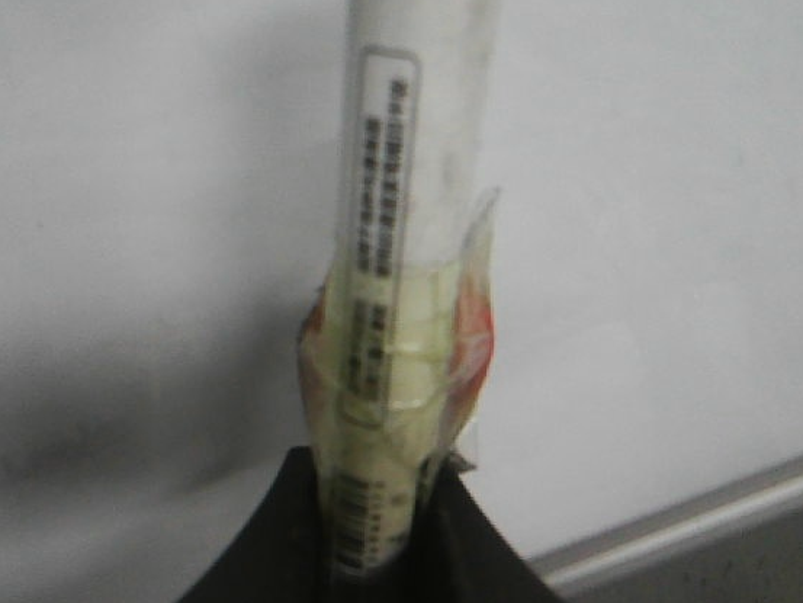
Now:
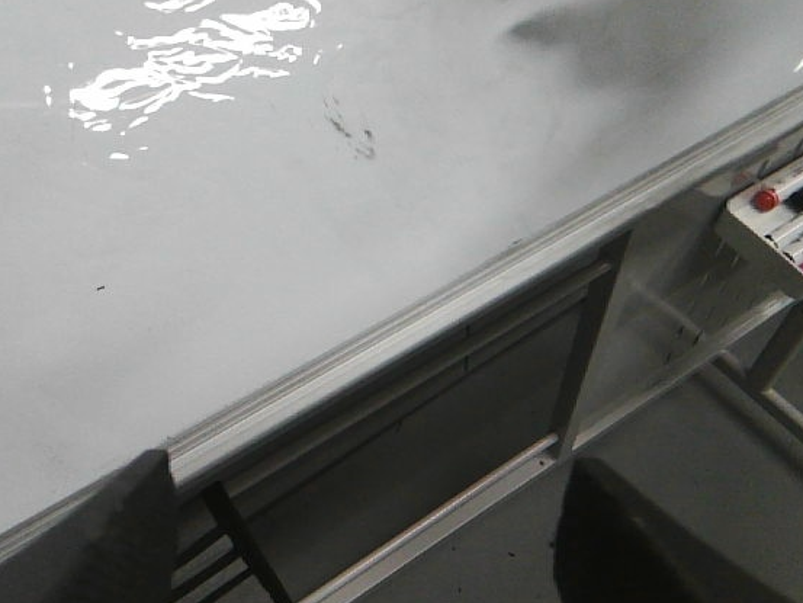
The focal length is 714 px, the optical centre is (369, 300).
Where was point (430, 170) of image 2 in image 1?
out of view
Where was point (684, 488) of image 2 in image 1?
out of view
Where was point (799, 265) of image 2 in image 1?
out of view
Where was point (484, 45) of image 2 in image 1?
out of view
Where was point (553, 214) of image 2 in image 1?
out of view
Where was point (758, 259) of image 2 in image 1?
out of view
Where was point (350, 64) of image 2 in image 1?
out of view
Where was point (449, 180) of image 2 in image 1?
out of view
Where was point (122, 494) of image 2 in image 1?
on the gripper
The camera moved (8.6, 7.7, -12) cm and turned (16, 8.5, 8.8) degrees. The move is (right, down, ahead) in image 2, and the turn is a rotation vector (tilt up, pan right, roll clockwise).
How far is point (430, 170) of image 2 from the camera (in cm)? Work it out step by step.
Match in image 1: out of view, so can't triangulate
Depth ≈ 30.8 cm
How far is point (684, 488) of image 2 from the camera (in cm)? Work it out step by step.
Match in image 1: out of view, so can't triangulate
Depth ≈ 114.0 cm
